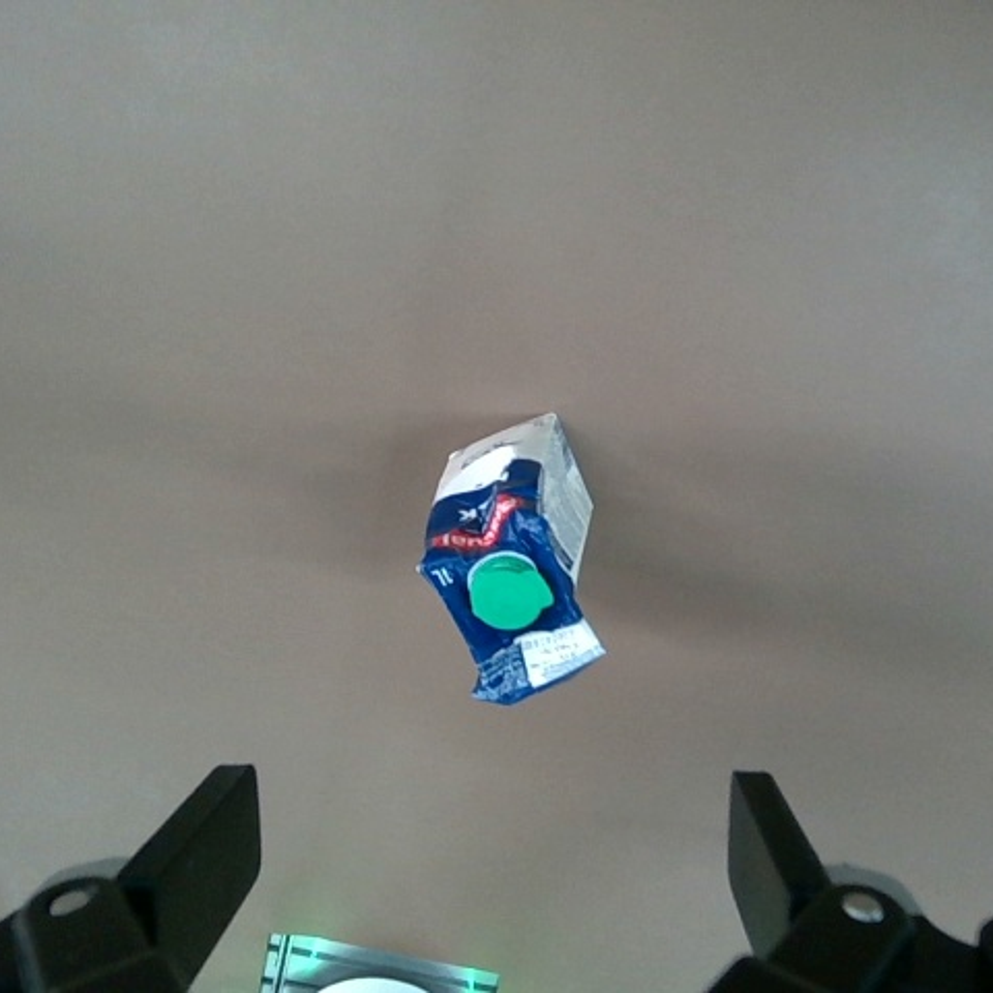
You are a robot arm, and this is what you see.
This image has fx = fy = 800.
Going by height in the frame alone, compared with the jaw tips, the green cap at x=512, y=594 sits higher.
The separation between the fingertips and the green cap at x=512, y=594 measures 176 mm.
